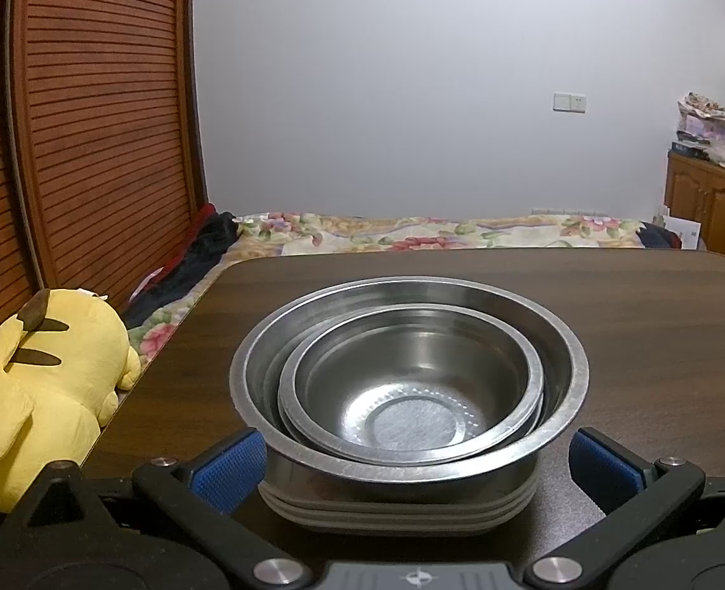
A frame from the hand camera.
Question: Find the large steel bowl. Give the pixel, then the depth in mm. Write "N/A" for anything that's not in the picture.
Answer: column 562, row 364, 215 millimetres

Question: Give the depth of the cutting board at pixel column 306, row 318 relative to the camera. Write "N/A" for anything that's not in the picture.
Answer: N/A

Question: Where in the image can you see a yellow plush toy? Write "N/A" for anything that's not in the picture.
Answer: column 30, row 383

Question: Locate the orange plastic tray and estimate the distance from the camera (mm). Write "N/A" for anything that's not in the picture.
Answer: N/A

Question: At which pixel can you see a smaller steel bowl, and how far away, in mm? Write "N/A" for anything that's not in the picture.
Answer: column 410, row 383, 277 millimetres

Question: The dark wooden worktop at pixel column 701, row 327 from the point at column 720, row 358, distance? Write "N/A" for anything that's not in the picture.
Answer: A string stretched from the dark wooden worktop at pixel column 701, row 327 to the point at column 720, row 358 would measure 56 millimetres.

